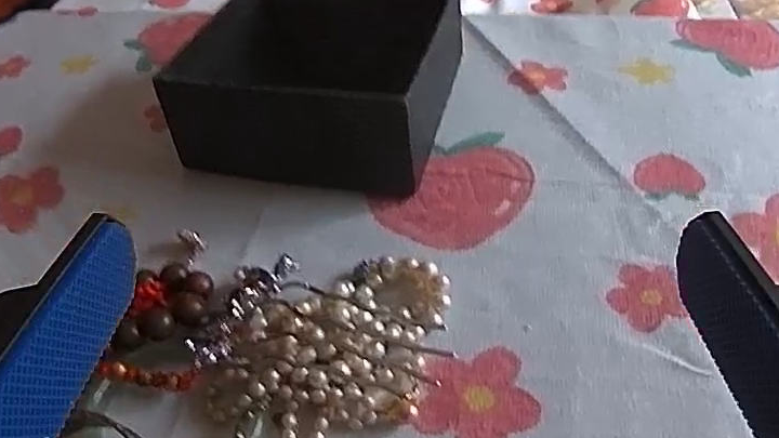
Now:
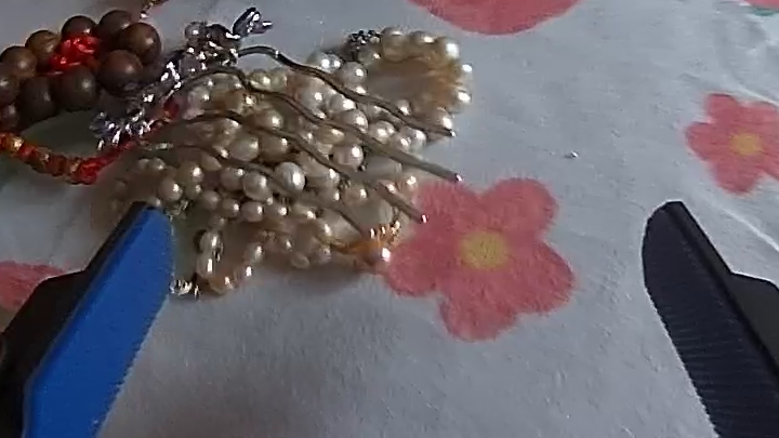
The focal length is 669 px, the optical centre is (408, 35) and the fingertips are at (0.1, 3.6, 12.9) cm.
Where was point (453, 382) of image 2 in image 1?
out of view
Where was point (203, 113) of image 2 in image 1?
[266, 334]
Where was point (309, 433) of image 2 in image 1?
out of view
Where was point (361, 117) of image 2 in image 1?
[379, 323]
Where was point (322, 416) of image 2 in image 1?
out of view
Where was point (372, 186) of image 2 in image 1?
[395, 367]
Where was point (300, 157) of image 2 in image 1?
[344, 355]
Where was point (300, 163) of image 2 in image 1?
[345, 359]
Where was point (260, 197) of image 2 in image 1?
[321, 385]
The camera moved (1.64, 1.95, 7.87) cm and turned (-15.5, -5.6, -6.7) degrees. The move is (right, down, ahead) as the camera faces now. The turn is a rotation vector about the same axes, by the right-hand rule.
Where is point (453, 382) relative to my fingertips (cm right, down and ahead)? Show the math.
Match in image 1: out of view, so can't triangulate
Estimated depth ≈ 12.8 cm
Right of the camera ≈ 1.0 cm
Down from the camera ≈ 7.4 cm
Offset = (right, down, depth) - fingertips = (1.0, 7.4, 12.8) - (0.1, 3.6, 12.9) = (0.9, 3.8, -0.1) cm
Is that point where the fingertips would close? no
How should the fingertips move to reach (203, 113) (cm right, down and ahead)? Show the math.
Match in image 1: (266, 334)
Lens distortion: too large to triangulate
Estimated depth ≈ 16.3 cm
Right of the camera ≈ -5.2 cm
Down from the camera ≈ 2.0 cm
Offset = (right, down, depth) - fingertips = (-5.2, 2.0, 16.3) - (0.1, 3.6, 12.9) = (-5.3, -1.6, 3.4) cm
Is that point where the fingertips would close? no
